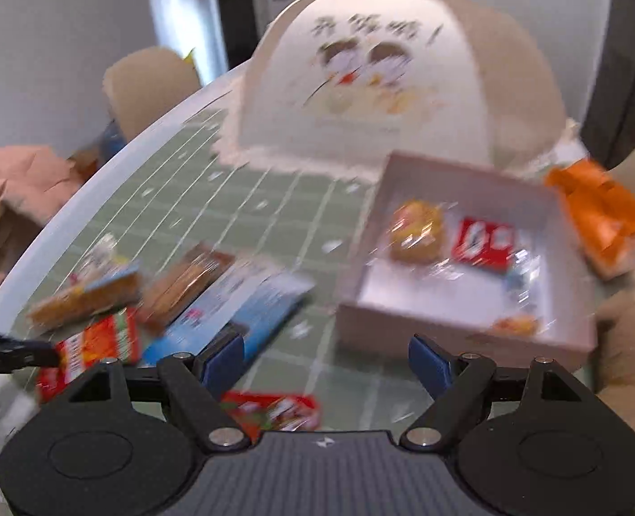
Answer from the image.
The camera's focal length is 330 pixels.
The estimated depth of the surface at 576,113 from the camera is 56 in.
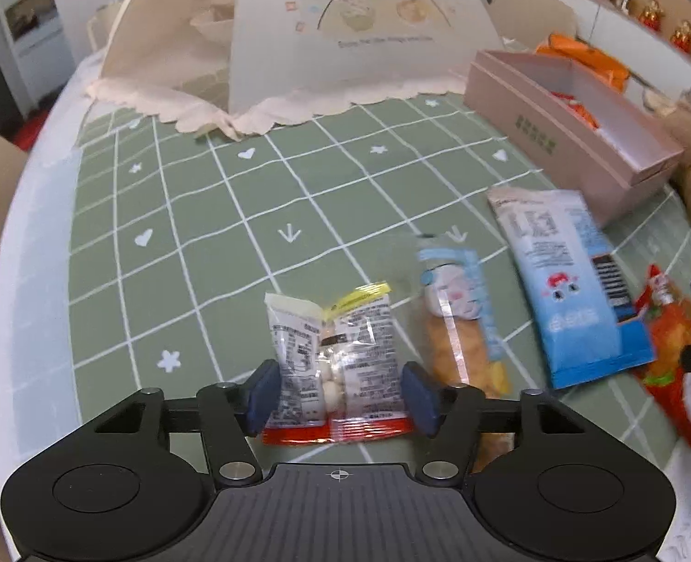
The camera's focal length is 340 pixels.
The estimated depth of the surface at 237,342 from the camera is 7 in.
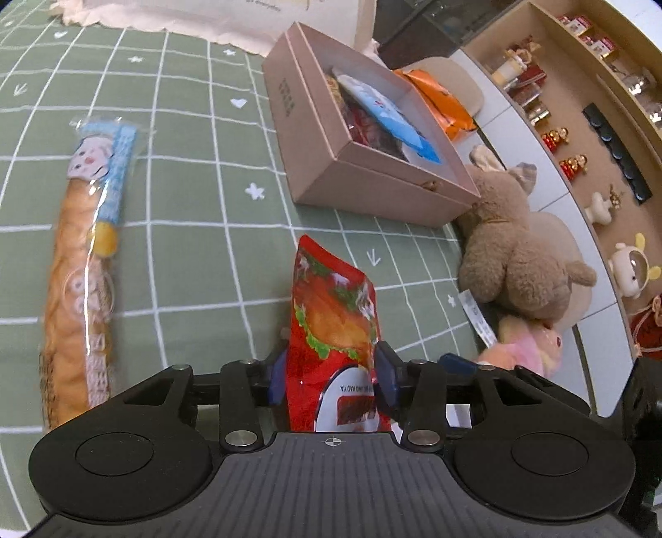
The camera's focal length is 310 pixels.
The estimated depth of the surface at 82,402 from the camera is 3 in.
